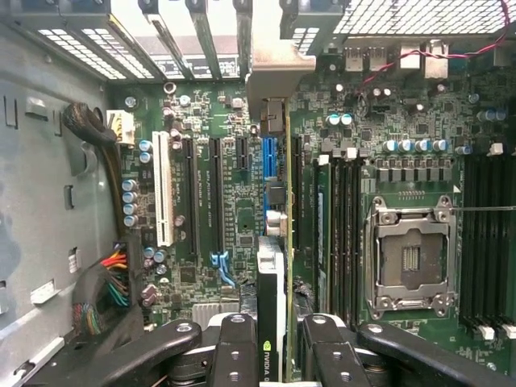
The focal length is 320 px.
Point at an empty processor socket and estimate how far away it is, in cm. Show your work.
Position in the image: (409, 259)
Edge pixels: (410, 208), (410, 309)
Size in pixels = 309 - 208 = 101 px
Real size ≈ 8.4 cm
Distance from the camera = focal length * real size / size in pixels = 320 * 8.4 / 101 = 26.6 cm
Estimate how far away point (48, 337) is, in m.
0.165
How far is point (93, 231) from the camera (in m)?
0.217
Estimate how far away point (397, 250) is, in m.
0.257
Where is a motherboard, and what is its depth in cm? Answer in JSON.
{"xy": [235, 210], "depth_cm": 25.3}
